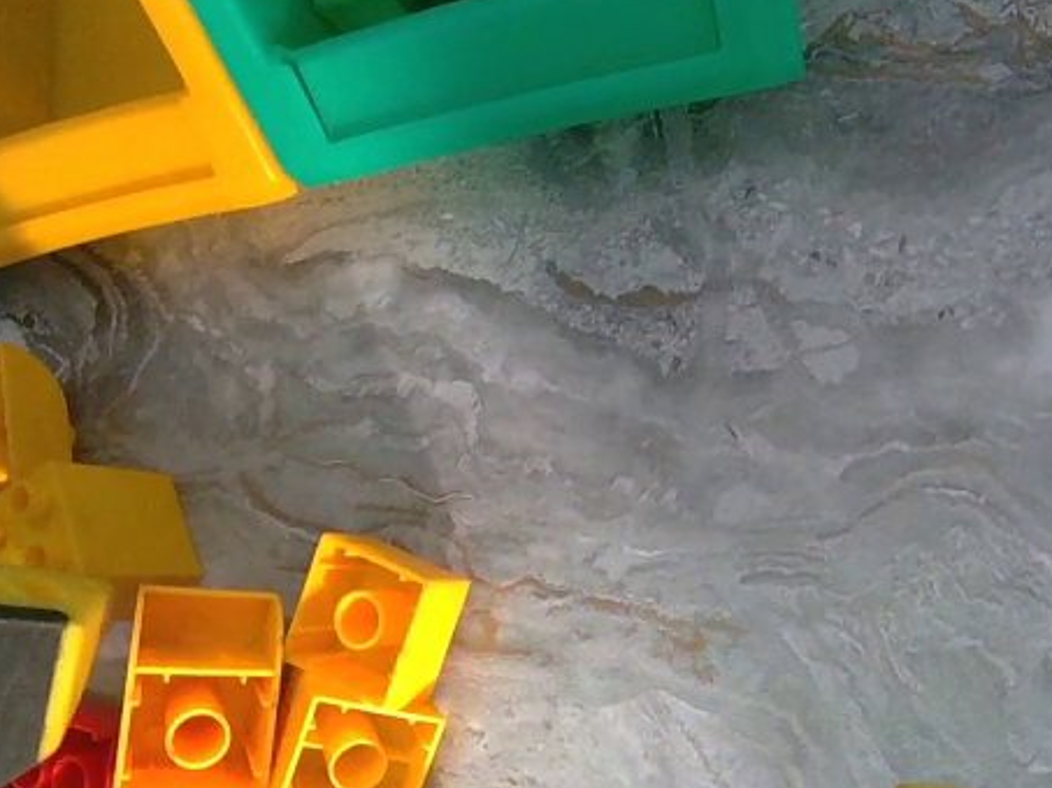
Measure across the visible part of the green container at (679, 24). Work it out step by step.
True size ≈ 12.2 cm
Opposite edges: (224, 58), (802, 58)
Size in pixels = 802 − 224 = 578 px
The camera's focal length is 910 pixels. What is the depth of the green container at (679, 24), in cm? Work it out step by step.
Distance = focal length × true size ÷ size in pixels = 910 × 12.2 ÷ 578 = 19.2 cm
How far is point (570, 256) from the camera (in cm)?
22.2
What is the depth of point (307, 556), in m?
0.240
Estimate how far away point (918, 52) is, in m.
0.198
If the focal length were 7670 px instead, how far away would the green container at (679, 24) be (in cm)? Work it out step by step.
Distance = focal length × true size ÷ size in pixels = 7670 × 12.2 ÷ 578 = 161.9 cm
